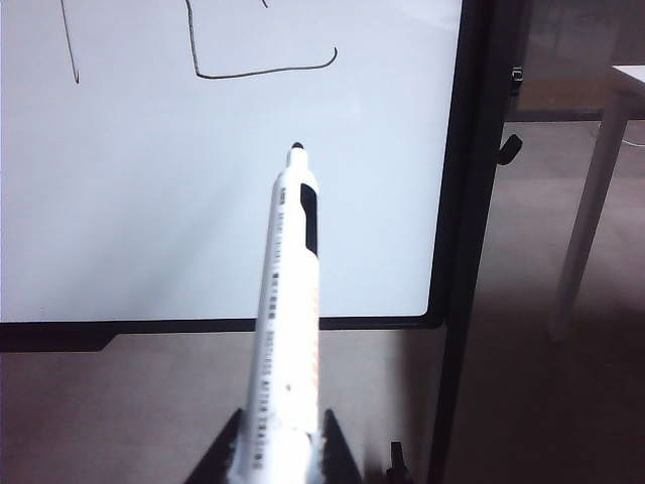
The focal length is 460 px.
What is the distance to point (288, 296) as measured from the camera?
0.107m

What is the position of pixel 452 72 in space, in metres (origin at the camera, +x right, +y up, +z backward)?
(0.091, 0.124, -0.338)

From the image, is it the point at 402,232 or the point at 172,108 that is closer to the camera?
the point at 172,108

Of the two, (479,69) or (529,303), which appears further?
(529,303)

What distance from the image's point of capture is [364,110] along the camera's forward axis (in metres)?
0.352

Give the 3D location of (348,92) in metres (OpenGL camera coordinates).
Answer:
(0.015, 0.112, -0.345)

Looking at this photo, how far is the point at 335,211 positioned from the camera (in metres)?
0.399

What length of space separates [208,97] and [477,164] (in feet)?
0.697

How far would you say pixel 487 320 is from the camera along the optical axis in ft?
4.834

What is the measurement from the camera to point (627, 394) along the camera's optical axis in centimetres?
120.3

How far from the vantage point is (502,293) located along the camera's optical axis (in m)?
1.582

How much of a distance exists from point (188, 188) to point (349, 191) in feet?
0.443

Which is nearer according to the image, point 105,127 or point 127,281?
point 105,127

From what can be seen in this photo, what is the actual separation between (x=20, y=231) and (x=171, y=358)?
109.2 cm

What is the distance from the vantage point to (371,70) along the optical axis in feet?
1.105

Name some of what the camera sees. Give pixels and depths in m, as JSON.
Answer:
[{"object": "marker pen", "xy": [287, 334], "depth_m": 0.100}]

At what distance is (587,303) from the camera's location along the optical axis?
4.988 ft

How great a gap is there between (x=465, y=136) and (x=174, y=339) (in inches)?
52.76
